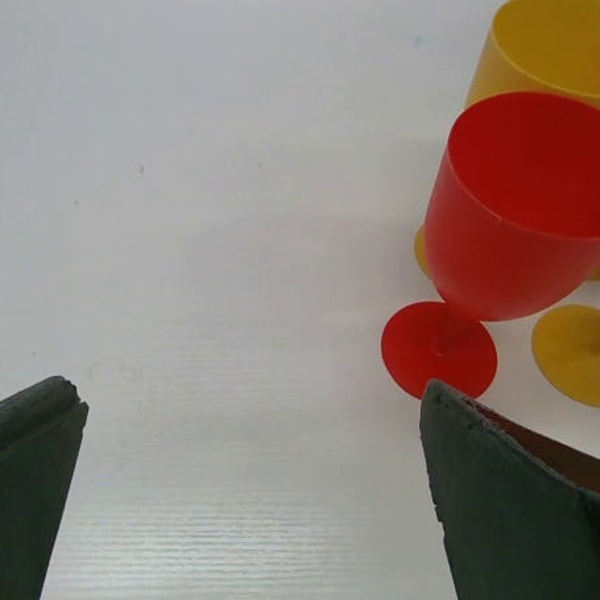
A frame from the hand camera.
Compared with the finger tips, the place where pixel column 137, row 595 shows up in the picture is lower.
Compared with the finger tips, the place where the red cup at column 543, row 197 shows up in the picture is higher.
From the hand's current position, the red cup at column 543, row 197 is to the right.
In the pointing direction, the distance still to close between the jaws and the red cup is 13.7 cm.
